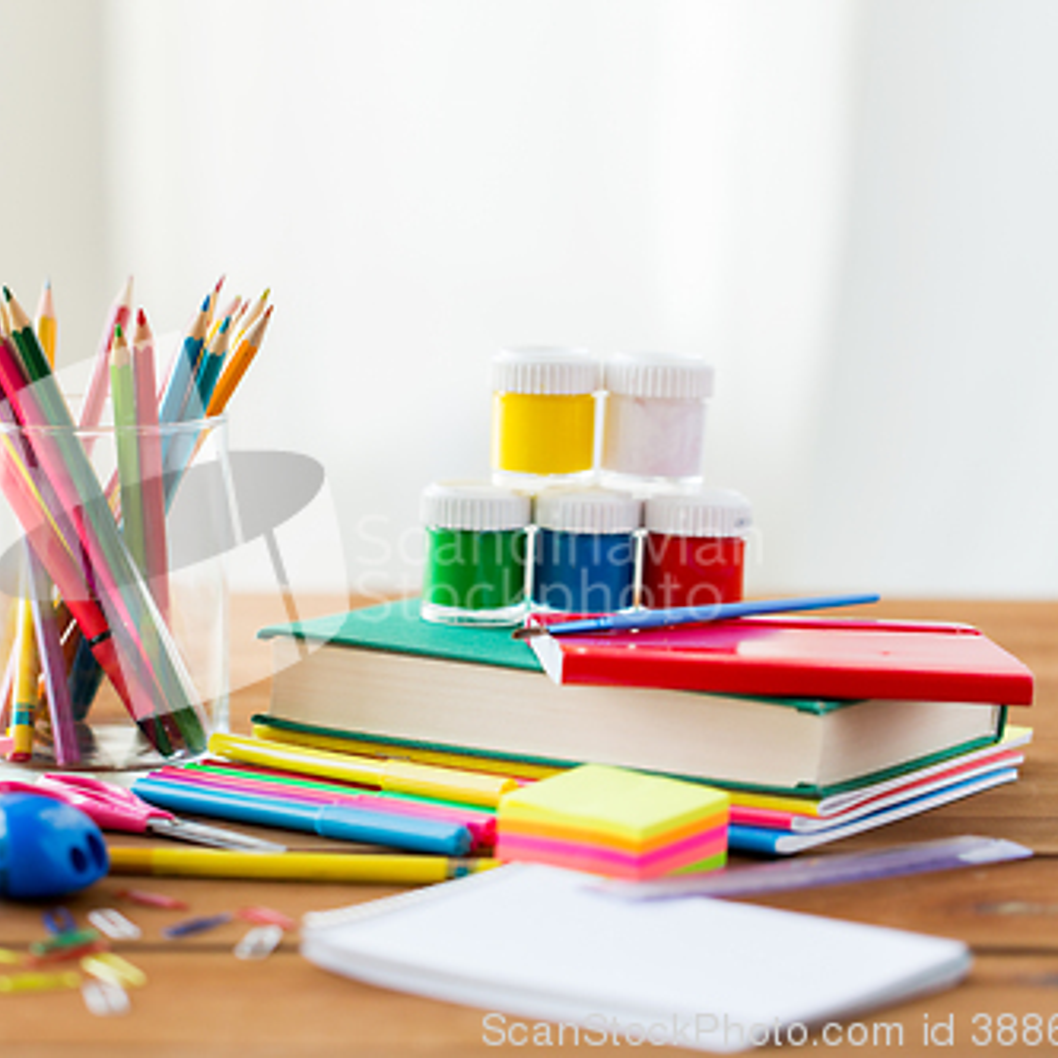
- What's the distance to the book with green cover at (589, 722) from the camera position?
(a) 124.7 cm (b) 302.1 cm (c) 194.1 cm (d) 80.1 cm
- d
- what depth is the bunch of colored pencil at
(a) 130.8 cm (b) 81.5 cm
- b
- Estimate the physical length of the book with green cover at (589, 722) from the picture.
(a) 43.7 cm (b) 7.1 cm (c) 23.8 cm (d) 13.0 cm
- c
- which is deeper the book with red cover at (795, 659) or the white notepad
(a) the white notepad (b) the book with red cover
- b
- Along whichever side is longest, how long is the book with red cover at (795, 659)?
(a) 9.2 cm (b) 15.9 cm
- b
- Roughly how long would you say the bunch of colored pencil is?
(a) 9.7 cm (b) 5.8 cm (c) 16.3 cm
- c
